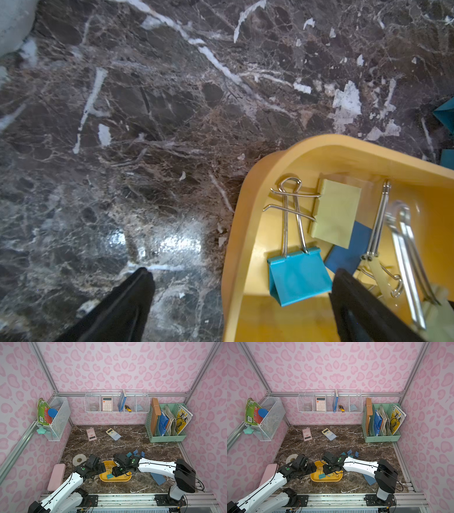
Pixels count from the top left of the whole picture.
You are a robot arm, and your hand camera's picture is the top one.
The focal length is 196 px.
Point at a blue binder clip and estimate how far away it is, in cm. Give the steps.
Pixel: (350, 248)
Opposite edges: (339, 268), (364, 225)
Apparent size = √((364 − 339)² + (268 − 225)²) = 50 px
Real size ≈ 4.5 cm
Depth = focal length × real size ÷ apparent size = 196 × 4.5 ÷ 50 = 17.6 cm
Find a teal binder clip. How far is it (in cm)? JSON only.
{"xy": [300, 276], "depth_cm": 16.5}
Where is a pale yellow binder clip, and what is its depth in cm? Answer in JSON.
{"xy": [335, 212], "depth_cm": 17.1}
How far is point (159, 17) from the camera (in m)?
0.136
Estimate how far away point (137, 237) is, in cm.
14.4
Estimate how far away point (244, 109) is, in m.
0.159
